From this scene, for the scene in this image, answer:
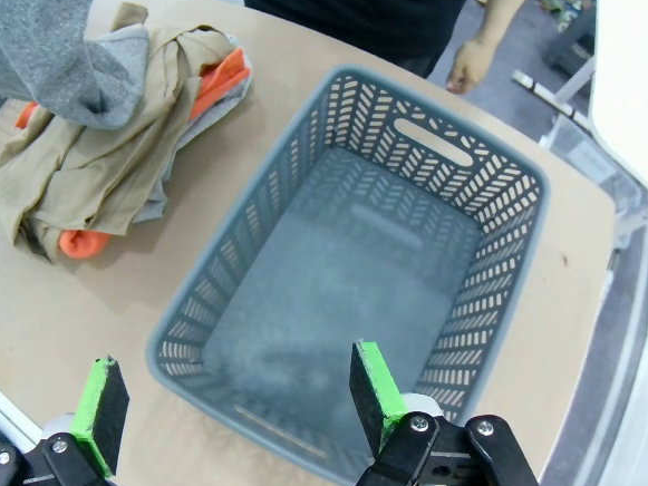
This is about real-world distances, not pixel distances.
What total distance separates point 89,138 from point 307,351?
295 millimetres

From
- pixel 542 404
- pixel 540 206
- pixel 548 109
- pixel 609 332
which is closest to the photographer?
pixel 540 206

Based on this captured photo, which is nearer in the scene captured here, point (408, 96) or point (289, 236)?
point (408, 96)

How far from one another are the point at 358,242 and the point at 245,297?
127 mm

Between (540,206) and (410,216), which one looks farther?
(410,216)

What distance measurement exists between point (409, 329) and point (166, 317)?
0.786 ft

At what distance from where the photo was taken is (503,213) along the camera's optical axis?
1.280 feet

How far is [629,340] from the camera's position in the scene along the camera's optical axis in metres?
1.295

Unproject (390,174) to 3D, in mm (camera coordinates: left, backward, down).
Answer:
(-75, -448, -77)

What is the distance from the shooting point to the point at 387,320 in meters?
0.397

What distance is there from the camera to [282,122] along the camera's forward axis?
1.510ft

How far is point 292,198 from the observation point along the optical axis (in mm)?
425

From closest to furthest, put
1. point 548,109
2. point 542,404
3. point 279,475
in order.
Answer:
1. point 279,475
2. point 542,404
3. point 548,109

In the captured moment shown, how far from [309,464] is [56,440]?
19.9 centimetres

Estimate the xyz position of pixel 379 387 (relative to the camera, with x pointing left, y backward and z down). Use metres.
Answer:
(-0.016, -0.110, 0.041)

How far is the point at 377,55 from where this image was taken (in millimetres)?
674

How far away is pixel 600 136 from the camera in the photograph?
0.535 metres

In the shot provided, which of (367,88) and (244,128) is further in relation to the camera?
(244,128)

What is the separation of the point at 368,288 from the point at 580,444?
1358mm

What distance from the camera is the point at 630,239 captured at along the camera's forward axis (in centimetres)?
143.9

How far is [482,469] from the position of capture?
0.276ft

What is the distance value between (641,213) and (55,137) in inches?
40.31

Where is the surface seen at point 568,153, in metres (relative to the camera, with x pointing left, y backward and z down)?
(-1.079, -1.548, -0.407)
